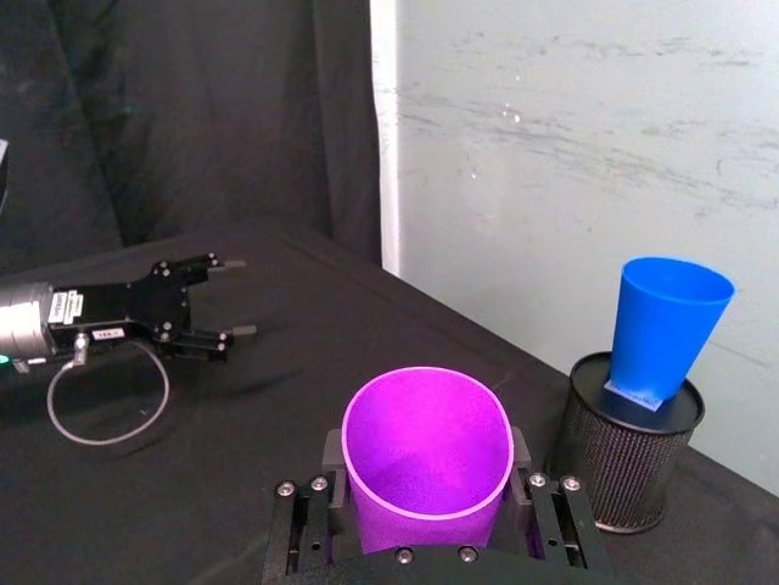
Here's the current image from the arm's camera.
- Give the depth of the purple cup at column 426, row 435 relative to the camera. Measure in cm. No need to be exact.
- Close to 17cm.
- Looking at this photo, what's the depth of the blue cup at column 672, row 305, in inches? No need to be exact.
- It's 11in away.
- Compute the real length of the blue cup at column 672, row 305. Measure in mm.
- I'd say 95mm.
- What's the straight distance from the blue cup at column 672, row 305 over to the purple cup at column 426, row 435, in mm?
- The distance is about 187mm.
